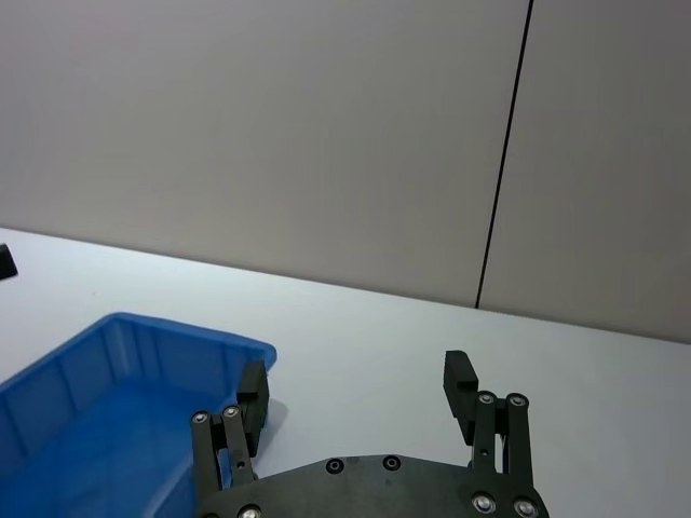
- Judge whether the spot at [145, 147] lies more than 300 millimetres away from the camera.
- Yes.
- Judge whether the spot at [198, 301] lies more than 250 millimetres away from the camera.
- Yes.
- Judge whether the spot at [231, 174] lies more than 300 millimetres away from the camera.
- Yes.
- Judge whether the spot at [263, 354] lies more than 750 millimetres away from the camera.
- No.
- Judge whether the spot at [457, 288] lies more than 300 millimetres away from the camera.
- Yes.
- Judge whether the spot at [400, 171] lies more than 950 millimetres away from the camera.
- No.
